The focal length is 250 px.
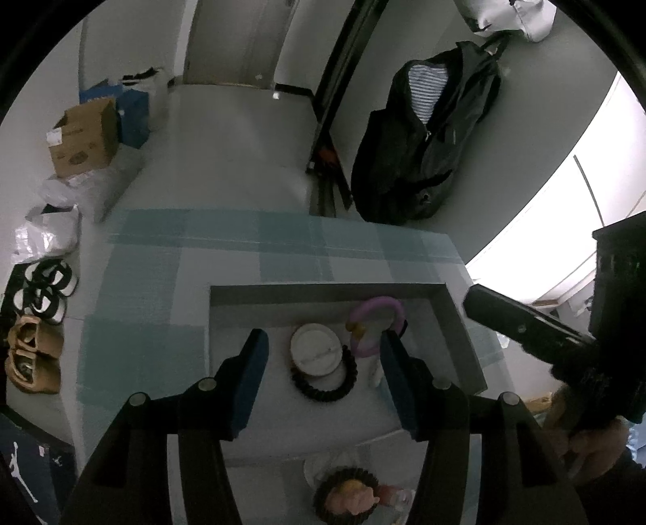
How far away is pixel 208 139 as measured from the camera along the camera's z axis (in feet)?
3.336

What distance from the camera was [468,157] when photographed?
1.352 ft

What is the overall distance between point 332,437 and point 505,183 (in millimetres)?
465

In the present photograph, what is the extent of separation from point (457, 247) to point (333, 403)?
426 millimetres

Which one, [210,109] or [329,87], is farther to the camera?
[329,87]

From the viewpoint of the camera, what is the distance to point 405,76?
27.3cm

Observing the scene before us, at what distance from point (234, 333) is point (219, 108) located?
5.587 feet

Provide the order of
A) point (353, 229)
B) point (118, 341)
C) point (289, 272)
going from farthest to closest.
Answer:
1. point (353, 229)
2. point (289, 272)
3. point (118, 341)

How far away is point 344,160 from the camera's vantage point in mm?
980

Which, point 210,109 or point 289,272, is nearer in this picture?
point 289,272

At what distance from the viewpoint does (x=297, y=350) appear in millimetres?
171

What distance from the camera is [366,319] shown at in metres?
0.196

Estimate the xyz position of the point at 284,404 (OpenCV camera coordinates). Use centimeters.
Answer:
(-2.6, 9.0, 15.6)

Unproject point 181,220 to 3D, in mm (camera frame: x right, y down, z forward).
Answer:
(-140, -54, 215)

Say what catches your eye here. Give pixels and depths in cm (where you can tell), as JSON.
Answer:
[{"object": "checked cloth", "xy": [162, 283], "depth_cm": 17.5}, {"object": "cardboard box", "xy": [85, 139]}, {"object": "black beaded bracelet", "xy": [343, 384]}, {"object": "dark jacket", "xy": [424, 133], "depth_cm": 36.9}, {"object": "grey tray", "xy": [464, 335], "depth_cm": 16.7}, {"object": "white round disc", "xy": [316, 350], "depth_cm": 17.5}]

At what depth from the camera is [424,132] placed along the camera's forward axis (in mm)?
366

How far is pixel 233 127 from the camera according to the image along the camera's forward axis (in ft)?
3.780

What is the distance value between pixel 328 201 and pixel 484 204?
0.659 m
